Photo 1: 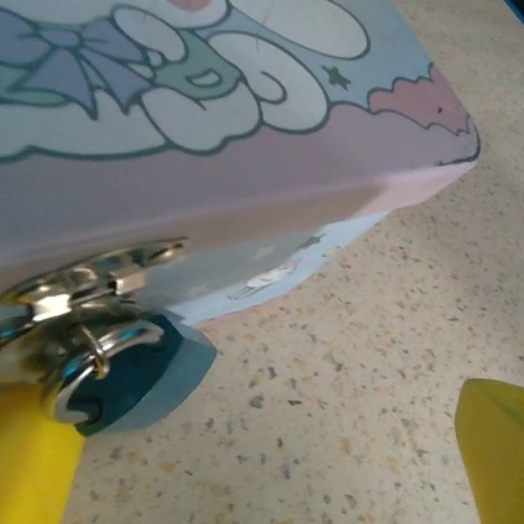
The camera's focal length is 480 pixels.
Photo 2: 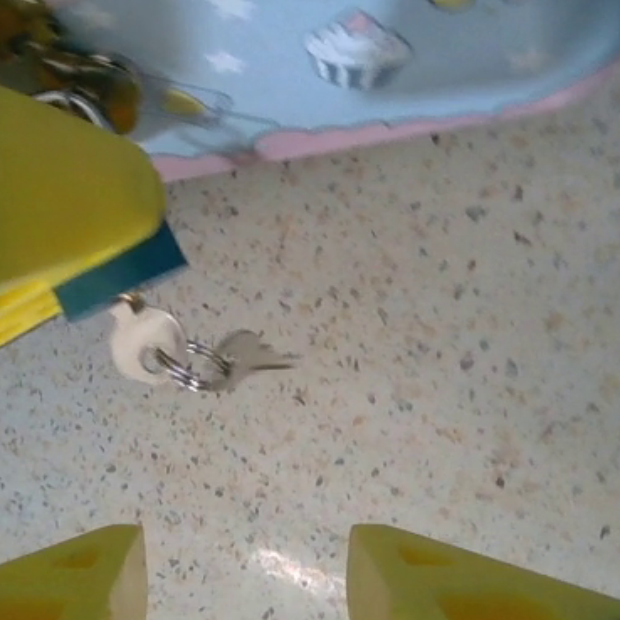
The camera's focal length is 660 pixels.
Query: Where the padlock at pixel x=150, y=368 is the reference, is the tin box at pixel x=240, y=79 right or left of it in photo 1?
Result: Right
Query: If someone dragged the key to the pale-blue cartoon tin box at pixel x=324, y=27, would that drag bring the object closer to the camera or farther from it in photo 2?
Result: Closer
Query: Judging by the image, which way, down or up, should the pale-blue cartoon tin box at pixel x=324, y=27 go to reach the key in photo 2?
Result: Down
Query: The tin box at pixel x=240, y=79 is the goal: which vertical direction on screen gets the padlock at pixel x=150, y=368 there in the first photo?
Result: Up
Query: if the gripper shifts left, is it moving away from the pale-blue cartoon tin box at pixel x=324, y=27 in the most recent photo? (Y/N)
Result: Y
